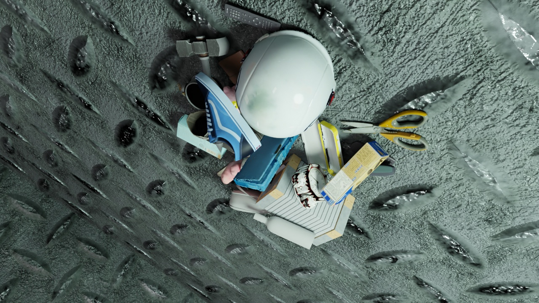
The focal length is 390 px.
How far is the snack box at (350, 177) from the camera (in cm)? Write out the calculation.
Edges: (325, 200), (380, 146)
Actual span parallel to the image plane ~ 20.5 cm
Apparent span = sqrt((380 - 325)**2 + (200 - 146)**2) = 77 px
Distance from the camera = focal length * actual span / apparent span = 390 * 20.5 / 77 = 103.8 cm
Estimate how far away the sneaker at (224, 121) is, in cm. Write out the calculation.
Edges: (196, 74), (253, 152)
Actual span parallel to the image plane ~ 23.6 cm
Apparent span = sqrt((253 - 196)**2 + (152 - 74)**2) = 97 px
Distance from the camera = focal length * actual span / apparent span = 390 * 23.6 / 97 = 94.9 cm
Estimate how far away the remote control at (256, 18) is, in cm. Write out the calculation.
Edges: (224, 8), (279, 28)
Actual span parallel to the image plane ~ 13.4 cm
Apparent span = sqrt((279 - 224)**2 + (28 - 8)**2) = 59 px
Distance from the camera = focal length * actual span / apparent span = 390 * 13.4 / 59 = 88.6 cm
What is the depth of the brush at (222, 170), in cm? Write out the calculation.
Edges: (216, 174), (245, 161)
Actual span parallel to the image plane ~ 11.3 cm
Apparent span = sqrt((245 - 216)**2 + (174 - 161)**2) = 32 px
Distance from the camera = focal length * actual span / apparent span = 390 * 11.3 / 32 = 137.7 cm
